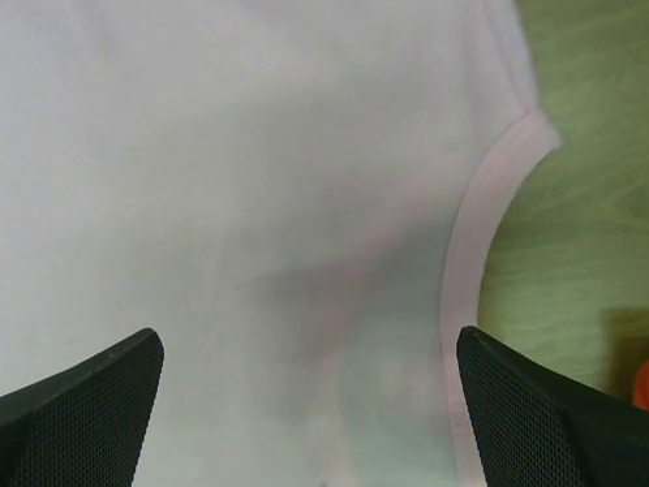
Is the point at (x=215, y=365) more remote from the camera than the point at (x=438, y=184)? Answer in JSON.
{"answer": true}
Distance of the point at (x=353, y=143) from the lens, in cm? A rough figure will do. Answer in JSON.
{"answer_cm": 18}
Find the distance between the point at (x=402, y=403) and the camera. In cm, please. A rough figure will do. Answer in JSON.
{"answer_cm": 19}
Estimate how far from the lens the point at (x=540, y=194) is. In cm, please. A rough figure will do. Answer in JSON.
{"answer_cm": 17}
